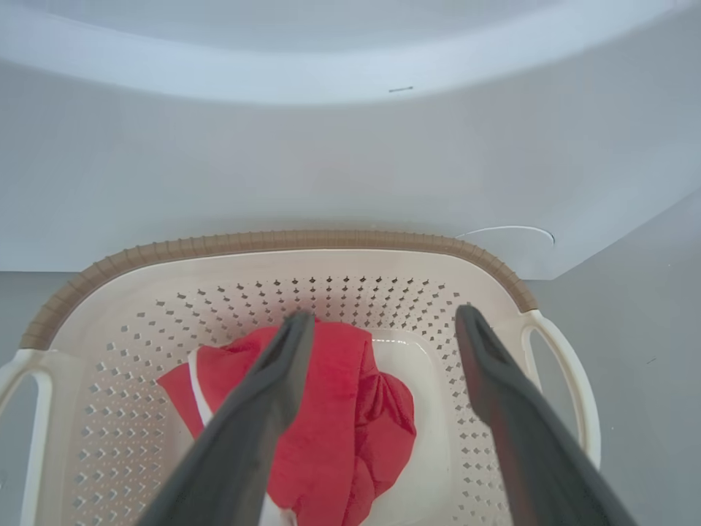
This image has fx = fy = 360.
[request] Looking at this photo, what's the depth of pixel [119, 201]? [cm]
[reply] Roughly 24.0 cm from the viewpoint.
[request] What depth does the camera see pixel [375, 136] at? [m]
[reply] It's roughly 0.192 m from the lens.
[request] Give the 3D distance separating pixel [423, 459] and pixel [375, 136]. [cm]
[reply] It comes to 24.4 cm.
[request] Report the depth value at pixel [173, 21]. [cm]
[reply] 15.8 cm or so.
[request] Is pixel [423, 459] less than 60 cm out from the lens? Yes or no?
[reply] yes
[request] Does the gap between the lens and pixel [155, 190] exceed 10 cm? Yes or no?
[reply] yes
